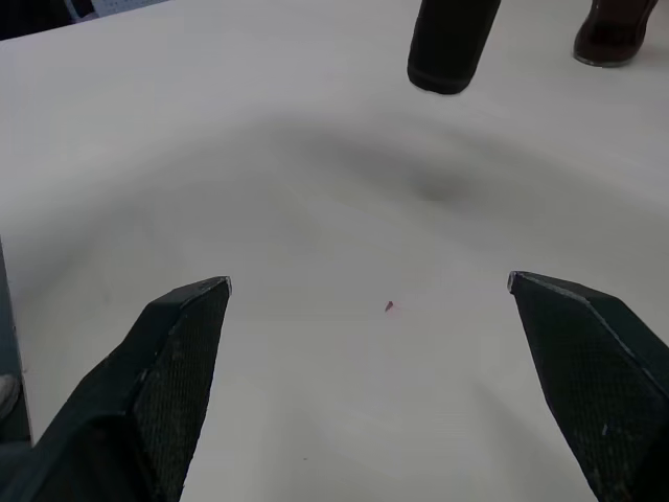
range to the point at (125, 388) ... 5.8 cm
the point at (564, 427) distance to camera ... 7.9 cm
nearer the camera, the point at (213, 348) or the point at (169, 378) ... the point at (169, 378)
the point at (402, 186)/the point at (110, 299) farther from lens ... the point at (402, 186)
